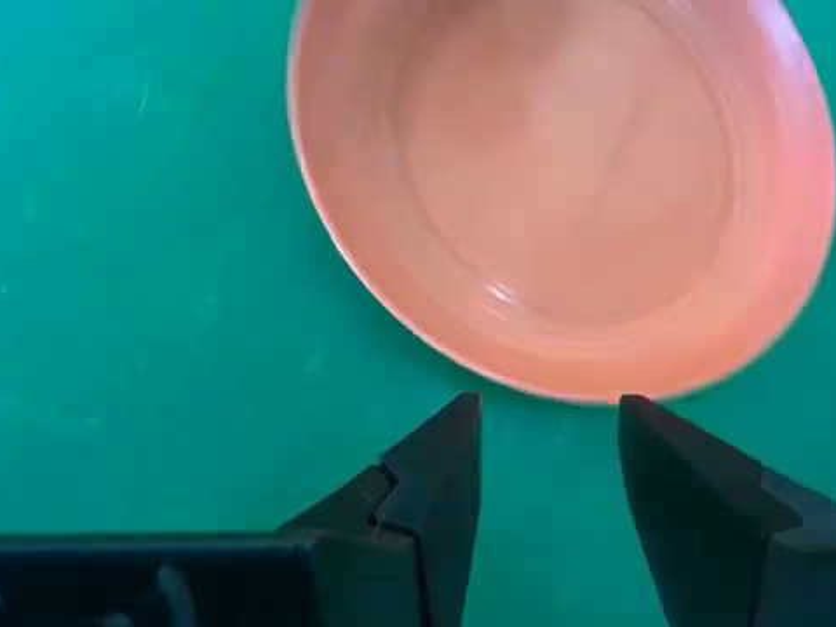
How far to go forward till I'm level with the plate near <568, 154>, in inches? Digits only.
7.8
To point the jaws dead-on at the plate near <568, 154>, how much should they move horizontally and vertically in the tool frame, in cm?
right by 2.3 / up by 3.6
